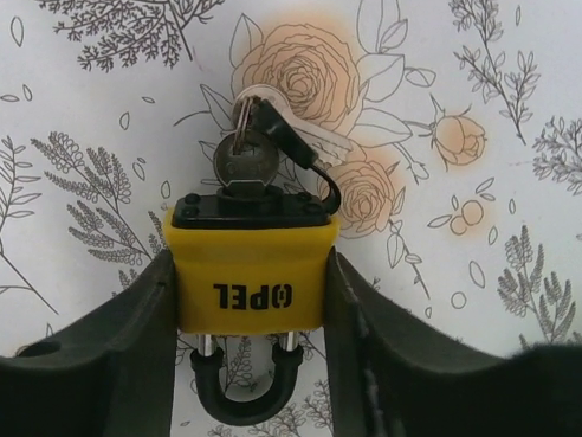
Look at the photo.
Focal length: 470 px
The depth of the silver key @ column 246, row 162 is 0.132 metres.
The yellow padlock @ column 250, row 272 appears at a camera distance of 0.127 metres.
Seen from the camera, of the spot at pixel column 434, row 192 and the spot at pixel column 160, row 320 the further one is the spot at pixel column 434, row 192.
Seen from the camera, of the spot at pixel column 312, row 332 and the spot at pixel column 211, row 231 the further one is the spot at pixel column 312, row 332.
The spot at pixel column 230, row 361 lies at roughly 0.162 metres from the camera.
